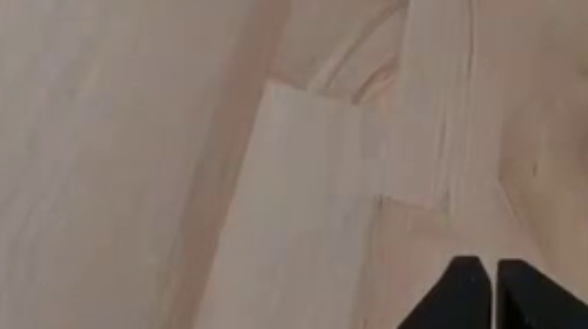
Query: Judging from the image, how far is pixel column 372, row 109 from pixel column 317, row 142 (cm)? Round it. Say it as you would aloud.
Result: Three centimetres.
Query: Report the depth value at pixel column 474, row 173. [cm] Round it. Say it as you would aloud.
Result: Twenty-seven centimetres.
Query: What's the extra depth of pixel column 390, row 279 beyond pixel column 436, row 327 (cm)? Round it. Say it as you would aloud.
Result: Seventeen centimetres.
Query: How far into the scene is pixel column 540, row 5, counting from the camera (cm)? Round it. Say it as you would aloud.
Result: Thirty-two centimetres.
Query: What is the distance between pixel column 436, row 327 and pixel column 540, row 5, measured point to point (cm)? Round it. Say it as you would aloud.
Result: Twenty-eight centimetres.
